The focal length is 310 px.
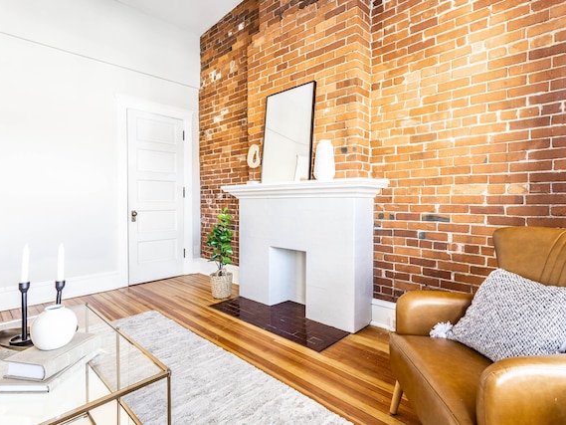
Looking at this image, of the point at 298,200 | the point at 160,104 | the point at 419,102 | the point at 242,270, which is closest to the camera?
the point at 419,102

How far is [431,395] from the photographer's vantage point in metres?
1.08

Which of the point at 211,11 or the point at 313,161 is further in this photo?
the point at 211,11

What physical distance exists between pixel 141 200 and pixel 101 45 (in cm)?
185

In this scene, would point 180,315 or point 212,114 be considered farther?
point 212,114

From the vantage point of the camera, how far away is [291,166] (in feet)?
9.89

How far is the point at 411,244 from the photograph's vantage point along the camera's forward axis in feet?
8.04

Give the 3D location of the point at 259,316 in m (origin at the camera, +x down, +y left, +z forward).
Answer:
(0.95, 0.21, 2.87)

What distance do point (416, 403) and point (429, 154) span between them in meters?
1.74

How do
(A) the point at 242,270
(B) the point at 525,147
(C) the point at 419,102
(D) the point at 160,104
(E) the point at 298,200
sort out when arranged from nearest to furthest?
(B) the point at 525,147
(C) the point at 419,102
(E) the point at 298,200
(A) the point at 242,270
(D) the point at 160,104

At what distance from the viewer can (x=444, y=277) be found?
2.28m

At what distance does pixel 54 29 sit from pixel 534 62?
173 inches

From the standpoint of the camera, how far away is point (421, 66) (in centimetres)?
234

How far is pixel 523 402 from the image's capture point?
0.86m

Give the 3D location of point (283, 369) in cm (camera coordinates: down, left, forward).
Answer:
(99, 0, 198)

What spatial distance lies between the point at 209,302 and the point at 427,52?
3.00m

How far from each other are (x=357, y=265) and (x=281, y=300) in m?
1.09

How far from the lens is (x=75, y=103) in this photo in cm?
358

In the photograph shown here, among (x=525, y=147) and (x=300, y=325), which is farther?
(x=300, y=325)

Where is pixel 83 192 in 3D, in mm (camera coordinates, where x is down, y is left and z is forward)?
(-226, 2268, 3656)

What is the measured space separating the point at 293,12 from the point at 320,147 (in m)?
1.43

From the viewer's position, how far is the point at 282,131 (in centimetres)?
315

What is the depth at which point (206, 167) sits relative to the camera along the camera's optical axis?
4.53 m
